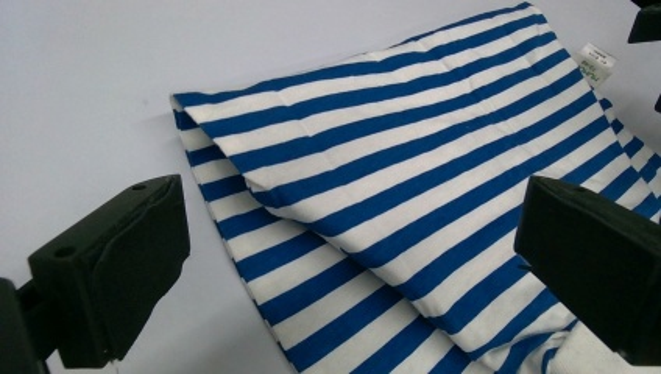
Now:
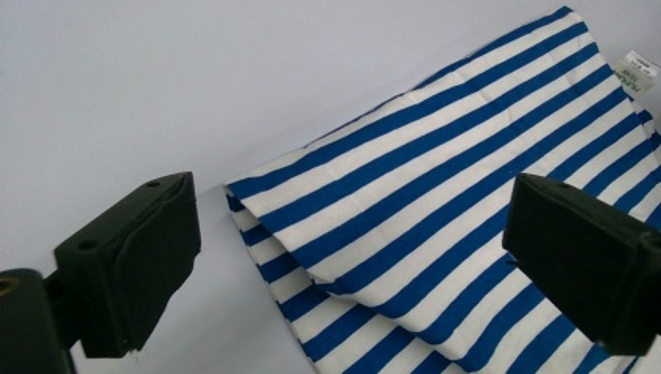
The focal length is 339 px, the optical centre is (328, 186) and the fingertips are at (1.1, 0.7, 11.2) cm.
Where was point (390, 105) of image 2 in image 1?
[350, 58]
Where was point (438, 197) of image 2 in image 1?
[392, 137]
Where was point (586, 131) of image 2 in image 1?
[546, 105]
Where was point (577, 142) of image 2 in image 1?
[537, 114]
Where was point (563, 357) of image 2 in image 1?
[515, 295]
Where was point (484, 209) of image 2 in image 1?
[438, 156]
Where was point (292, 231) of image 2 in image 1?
[233, 139]
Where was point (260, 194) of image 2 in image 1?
[205, 105]
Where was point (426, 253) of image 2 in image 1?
[375, 182]
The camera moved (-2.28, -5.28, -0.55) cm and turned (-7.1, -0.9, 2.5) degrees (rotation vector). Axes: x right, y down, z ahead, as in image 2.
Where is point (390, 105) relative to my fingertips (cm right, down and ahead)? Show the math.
Match in image 1: (350, 58)
Lens distortion: small
Corrected for the turn = (350, 58) rotated by (7.1, 0.9, -2.5) degrees = (350, 6)
Disparity in y = 6 - 105 = -99 px
Pixels from centre = 6 - 186 = -180 px
Depth = (focal length * move down - pixels from centre * move ahead) / disparity = (339 * (-5.28) - (-180) * (-0.55)) / (-99) = (-1789.92 - 99) / (-99) = -1888.92 / (-99) = 19.1 cm
Right of the camera = (x - centre x) * depth / focal length = (390 - 328) * 19.1 / 339 = 3.5 cm
Down from the camera = (y - centre y) * depth / focal length = (105 - 186) * 19.1 / 339 = -4.6 cm
Offset = (right, down, depth) - fingertips = (3.5, -4.6, 19.1) - (1.1, 0.7, 11.2) = (2.4, -5.3, 7.9) cm
If I closed now, would that point be between the fingertips? no
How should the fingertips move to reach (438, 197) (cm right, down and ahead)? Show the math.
Match in image 1: (392, 137)
Lens distortion: small
Corrected for the turn = (392, 137) rotated by (7.1, 0.9, -2.5) degrees = (396, 90)
Disparity in y = 90 - 197 = -107 px
Pixels from centre = 90 - 186 = -96 px
Depth = (focal length * move down - pixels from centre * move ahead) / disparity = (339 * (-5.28) - (-96) * (-0.55)) / (-107) = (-1789.92 - 52.8) / (-107) = -1842.72 / (-107) = 17.2 cm
Right of the camera = (x - centre x) * depth / focal length = (438 - 328) * 17.2 / 339 = 5.6 cm
Down from the camera = (y - centre y) * depth / focal length = (197 - 186) * 17.2 / 339 = 0.6 cm
Offset = (right, down, depth) - fingertips = (5.6, 0.6, 17.2) - (1.1, 0.7, 11.2) = (4.5, -0.1, 6.0) cm
If I closed now, would that point be between the fingertips? no
